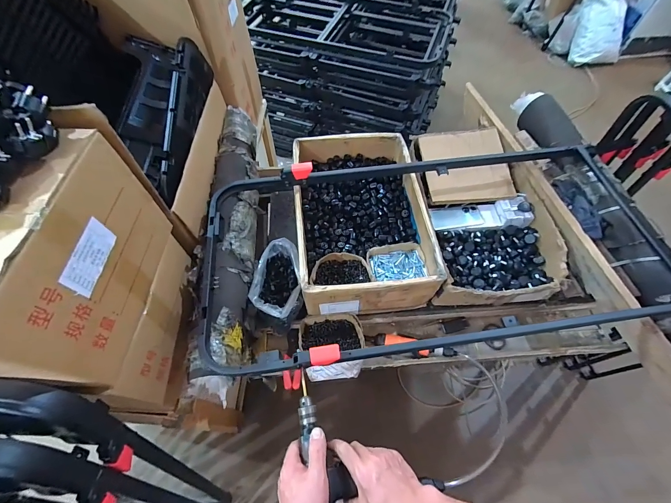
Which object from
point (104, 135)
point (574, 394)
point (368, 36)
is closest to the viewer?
point (104, 135)

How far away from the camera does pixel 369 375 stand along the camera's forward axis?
57.64 inches

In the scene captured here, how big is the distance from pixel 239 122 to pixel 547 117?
1024 mm

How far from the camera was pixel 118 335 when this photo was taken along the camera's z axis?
1.768 feet

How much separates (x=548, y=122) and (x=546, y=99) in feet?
0.289

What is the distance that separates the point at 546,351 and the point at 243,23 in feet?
4.626

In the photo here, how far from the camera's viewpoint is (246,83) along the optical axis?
44.48 inches

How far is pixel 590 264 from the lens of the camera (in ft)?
2.571

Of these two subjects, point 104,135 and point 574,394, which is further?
point 574,394

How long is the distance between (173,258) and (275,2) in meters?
1.735

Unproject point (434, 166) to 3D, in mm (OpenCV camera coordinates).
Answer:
(279, -241, 875)

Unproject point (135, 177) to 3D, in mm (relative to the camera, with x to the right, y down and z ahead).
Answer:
(-363, -135, 563)

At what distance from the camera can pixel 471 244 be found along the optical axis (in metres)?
0.906

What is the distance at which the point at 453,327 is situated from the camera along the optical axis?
0.879 m

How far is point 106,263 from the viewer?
0.505 m

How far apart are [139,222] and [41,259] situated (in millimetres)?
195

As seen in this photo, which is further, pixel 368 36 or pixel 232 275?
pixel 368 36

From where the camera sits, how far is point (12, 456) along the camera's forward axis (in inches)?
16.59

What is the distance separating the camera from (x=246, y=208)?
828 millimetres

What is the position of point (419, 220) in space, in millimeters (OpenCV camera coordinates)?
(234, -87, 859)

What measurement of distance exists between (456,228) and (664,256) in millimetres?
457

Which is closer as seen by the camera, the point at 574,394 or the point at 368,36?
the point at 574,394

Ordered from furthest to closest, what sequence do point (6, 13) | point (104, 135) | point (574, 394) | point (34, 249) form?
point (574, 394) > point (6, 13) > point (104, 135) > point (34, 249)
